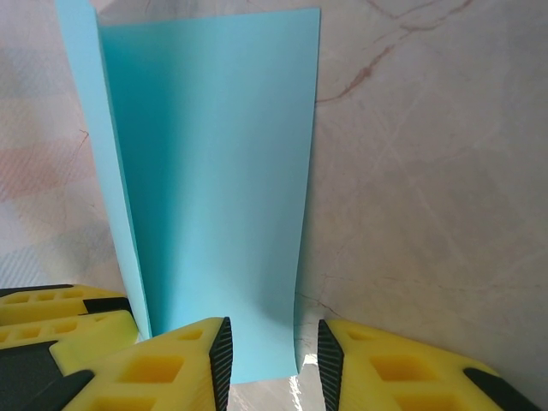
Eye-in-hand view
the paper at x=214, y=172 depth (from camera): 10 cm
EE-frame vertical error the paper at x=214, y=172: 4 cm up
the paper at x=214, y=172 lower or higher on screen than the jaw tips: higher
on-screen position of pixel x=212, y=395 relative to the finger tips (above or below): below
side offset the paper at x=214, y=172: 2 cm left
